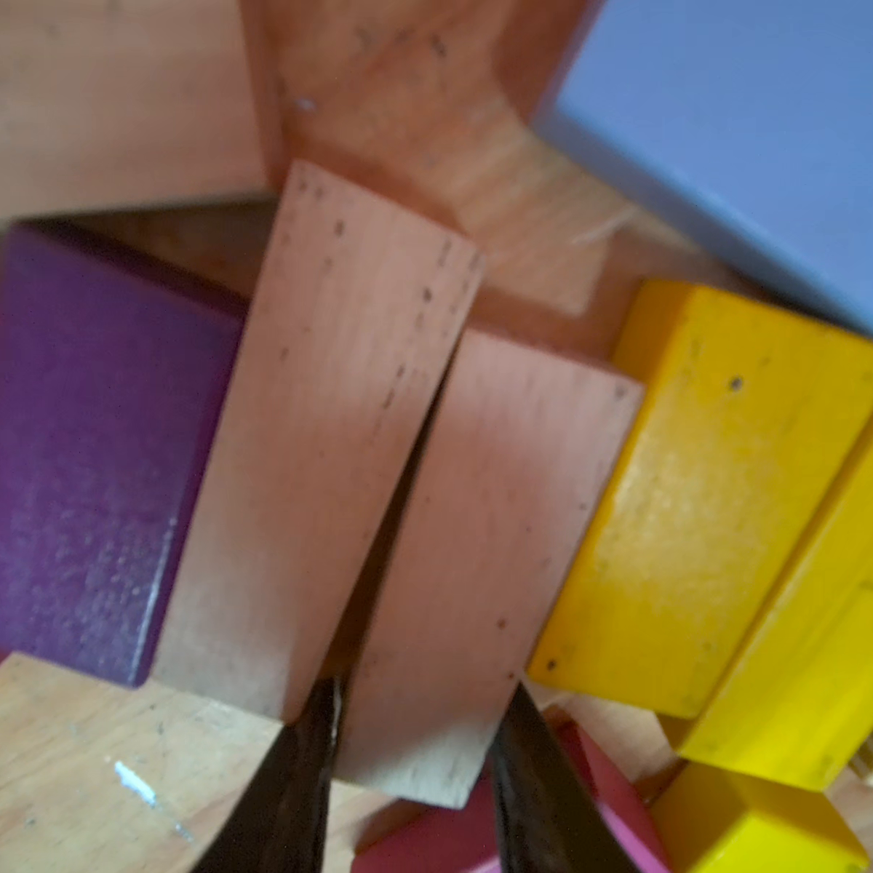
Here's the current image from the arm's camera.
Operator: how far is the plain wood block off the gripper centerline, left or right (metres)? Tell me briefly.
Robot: Maybe 0.009 m right.
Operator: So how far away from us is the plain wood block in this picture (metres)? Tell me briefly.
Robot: Depth: 0.069 m.
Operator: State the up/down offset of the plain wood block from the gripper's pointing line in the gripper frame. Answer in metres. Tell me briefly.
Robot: Should be 0.043 m up.
